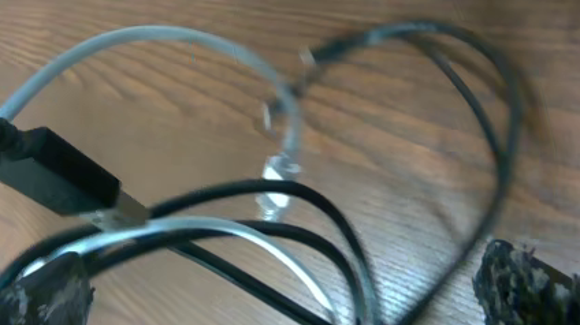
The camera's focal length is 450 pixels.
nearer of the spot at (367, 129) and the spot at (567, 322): the spot at (567, 322)
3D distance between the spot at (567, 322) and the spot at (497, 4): 0.199 meters
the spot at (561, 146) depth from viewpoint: 0.211 meters
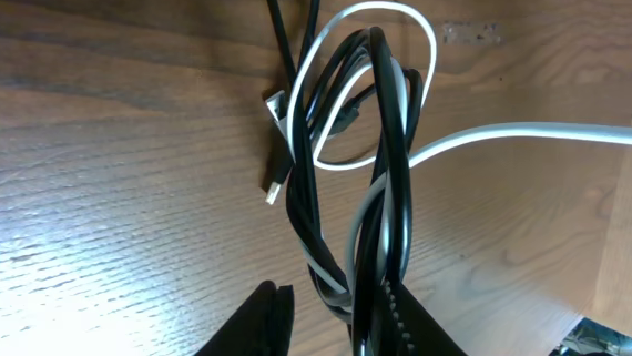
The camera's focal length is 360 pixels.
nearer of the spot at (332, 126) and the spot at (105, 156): the spot at (105, 156)
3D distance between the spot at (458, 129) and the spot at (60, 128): 0.272 meters
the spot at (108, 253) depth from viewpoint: 0.165 meters
